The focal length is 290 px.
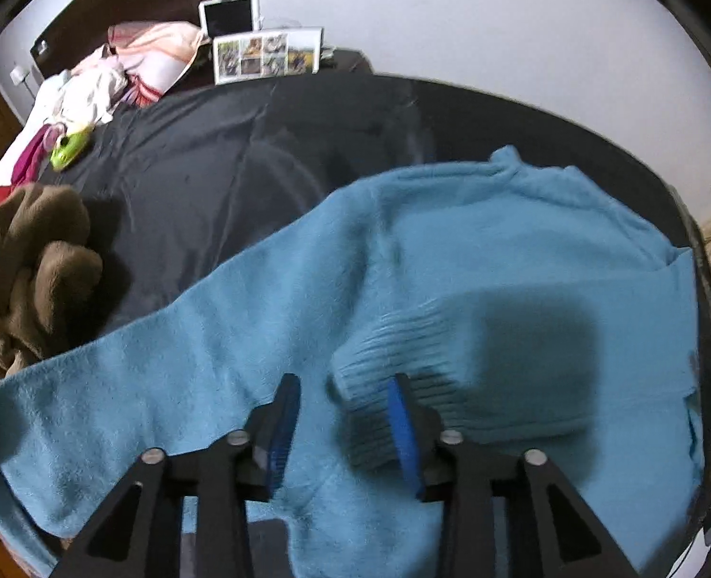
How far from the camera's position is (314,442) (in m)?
0.133

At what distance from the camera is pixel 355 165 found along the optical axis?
0.212m

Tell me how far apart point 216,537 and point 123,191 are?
0.930 feet

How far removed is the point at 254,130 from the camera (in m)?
0.223

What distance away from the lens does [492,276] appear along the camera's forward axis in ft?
0.546

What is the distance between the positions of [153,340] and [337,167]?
176 mm

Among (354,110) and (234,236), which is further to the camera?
(354,110)

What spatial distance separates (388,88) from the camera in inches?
10.22

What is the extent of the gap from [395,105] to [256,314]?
0.236 metres

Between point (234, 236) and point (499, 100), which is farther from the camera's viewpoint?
point (499, 100)

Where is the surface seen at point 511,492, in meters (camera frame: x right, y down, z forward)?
(0.044, 0.056, 0.059)

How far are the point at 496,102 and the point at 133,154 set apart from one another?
408mm

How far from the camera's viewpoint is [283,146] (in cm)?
21.7

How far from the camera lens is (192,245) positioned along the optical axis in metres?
0.179

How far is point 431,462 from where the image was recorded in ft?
0.226

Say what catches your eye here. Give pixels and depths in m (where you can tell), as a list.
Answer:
- photo board [269, 53]
- brown plush garment [30, 268]
- fuzzy teal sweater [492, 249]: 0.175 m
- black sheet [235, 163]: 0.208 m

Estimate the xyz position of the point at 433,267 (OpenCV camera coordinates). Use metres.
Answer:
(0.045, -0.012, 0.165)
